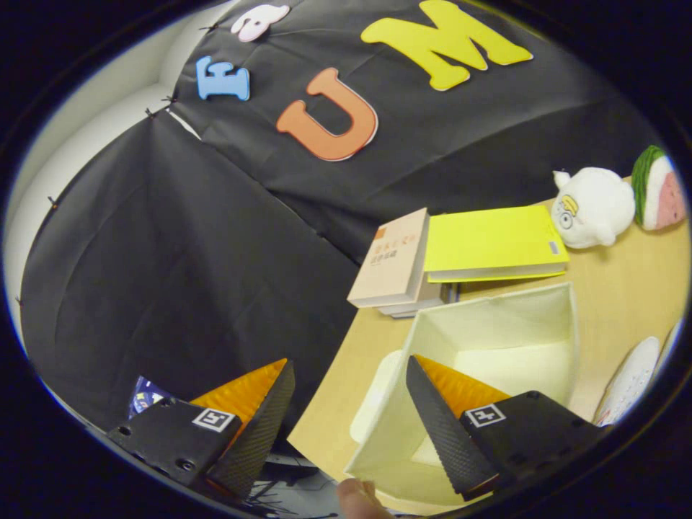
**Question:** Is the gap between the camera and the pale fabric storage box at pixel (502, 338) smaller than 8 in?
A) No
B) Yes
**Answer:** A

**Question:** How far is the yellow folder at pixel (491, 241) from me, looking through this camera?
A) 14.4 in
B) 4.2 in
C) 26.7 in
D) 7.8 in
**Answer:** A

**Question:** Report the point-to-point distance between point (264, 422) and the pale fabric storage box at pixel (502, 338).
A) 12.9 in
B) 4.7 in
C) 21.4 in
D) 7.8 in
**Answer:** A

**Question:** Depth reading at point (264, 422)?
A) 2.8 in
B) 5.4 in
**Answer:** A

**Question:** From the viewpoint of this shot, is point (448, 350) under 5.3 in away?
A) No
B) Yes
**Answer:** A

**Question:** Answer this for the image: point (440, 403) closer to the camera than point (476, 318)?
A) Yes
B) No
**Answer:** A

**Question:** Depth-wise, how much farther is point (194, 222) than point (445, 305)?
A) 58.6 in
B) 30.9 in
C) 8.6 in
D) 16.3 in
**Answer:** D

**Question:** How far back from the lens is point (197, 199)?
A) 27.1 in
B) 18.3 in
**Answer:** A

